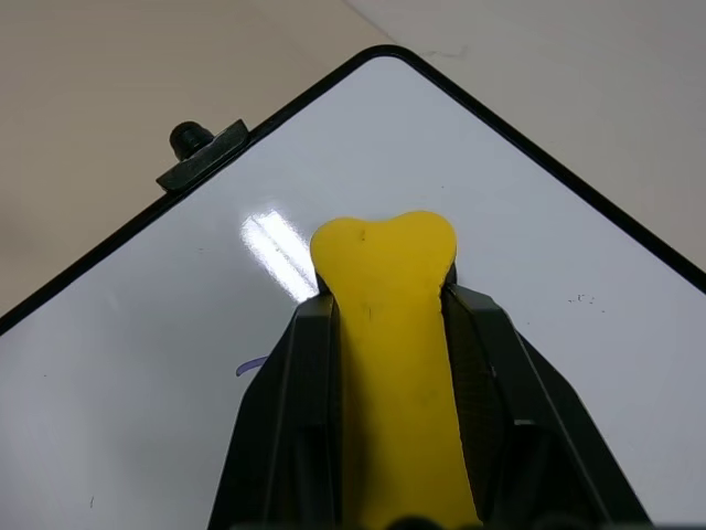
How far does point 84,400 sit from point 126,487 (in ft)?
0.08

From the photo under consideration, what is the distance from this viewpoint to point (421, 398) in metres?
0.09

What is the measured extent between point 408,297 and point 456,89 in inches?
3.00

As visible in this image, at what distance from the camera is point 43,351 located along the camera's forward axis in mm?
118

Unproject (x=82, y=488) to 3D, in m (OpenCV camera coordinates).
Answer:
(-0.067, 0.056, 0.108)

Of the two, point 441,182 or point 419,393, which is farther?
point 441,182

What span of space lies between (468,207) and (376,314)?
0.05 m

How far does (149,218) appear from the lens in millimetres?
129

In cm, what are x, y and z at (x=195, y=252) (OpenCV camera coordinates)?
(-4.4, -0.4, 12.6)

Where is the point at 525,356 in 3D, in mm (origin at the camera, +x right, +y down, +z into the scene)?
(29, 15, 71)

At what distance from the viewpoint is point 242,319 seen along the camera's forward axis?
12.0cm

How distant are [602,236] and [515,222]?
0.02 meters

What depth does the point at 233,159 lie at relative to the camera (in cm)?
13.4

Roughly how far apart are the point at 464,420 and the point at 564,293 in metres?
0.05

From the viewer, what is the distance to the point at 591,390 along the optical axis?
10.8cm

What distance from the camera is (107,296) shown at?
12.2 centimetres

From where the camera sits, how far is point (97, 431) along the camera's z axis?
0.367 ft

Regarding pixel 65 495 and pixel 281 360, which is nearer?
pixel 281 360

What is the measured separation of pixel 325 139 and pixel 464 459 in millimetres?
97

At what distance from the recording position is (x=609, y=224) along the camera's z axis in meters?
0.12
